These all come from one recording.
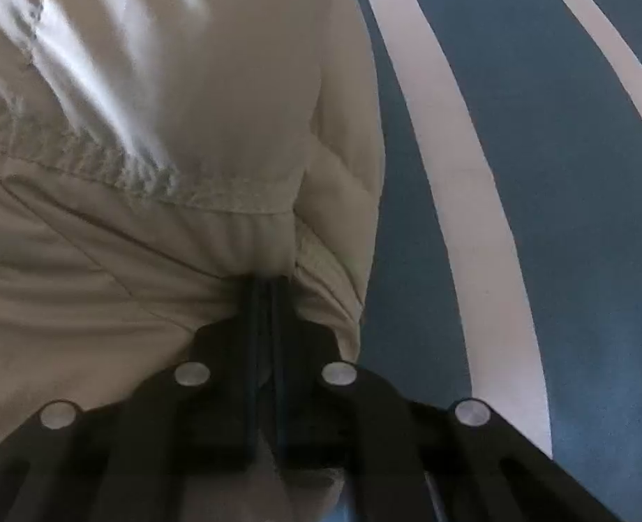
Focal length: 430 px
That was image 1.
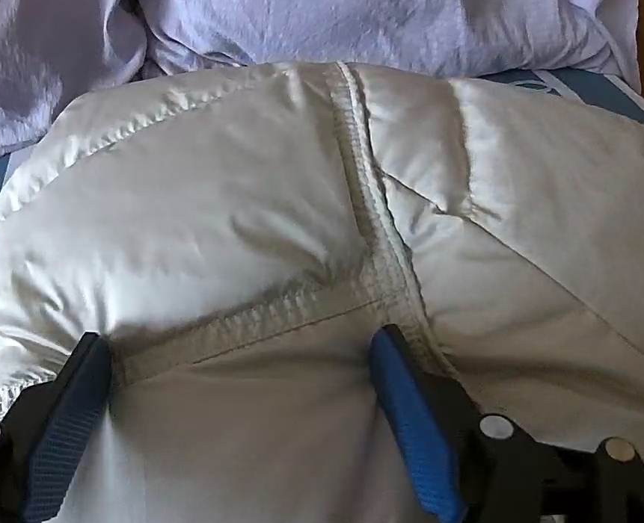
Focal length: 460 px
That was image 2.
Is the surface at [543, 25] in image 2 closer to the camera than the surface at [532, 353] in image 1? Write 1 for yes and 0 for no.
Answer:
0
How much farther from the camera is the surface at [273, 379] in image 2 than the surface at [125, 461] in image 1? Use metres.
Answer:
0.051
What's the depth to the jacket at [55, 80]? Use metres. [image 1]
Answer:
0.075
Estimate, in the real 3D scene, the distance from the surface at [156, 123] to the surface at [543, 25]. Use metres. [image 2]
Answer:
0.435
